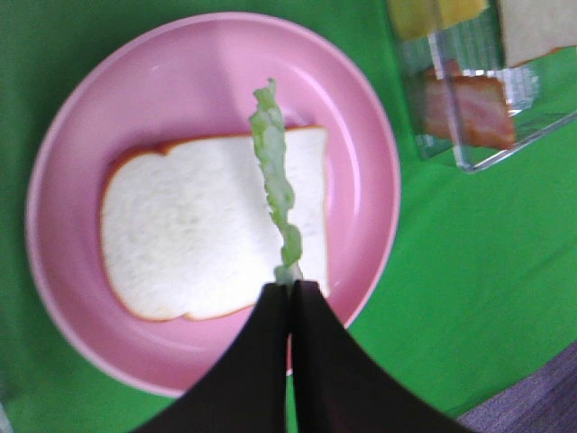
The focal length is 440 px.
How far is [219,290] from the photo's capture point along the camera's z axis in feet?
0.819

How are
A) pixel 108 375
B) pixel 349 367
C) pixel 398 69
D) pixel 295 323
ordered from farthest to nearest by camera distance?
pixel 398 69, pixel 108 375, pixel 295 323, pixel 349 367

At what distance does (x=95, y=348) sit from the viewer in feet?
0.730

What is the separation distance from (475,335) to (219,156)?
0.887 feet

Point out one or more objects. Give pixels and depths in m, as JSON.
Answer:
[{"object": "bread", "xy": [189, 234], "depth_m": 0.239}, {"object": "lettuce", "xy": [275, 180], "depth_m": 0.133}]

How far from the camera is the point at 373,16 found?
0.994ft

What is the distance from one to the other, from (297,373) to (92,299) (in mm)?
169

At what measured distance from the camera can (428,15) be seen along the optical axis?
269 mm

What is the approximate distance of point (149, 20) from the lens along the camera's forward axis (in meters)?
0.245

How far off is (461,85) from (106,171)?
0.688ft

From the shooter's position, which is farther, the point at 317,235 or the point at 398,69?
the point at 398,69

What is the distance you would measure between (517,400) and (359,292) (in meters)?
1.590

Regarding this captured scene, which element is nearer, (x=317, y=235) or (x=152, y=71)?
(x=152, y=71)

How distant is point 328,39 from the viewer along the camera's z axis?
11.45 inches

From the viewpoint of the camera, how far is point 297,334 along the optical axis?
0.095 metres

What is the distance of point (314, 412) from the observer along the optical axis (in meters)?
0.066

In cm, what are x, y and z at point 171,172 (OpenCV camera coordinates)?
(-6.0, -1.3, 23.1)

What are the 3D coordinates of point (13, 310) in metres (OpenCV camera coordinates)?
(-0.140, 0.059, 0.231)
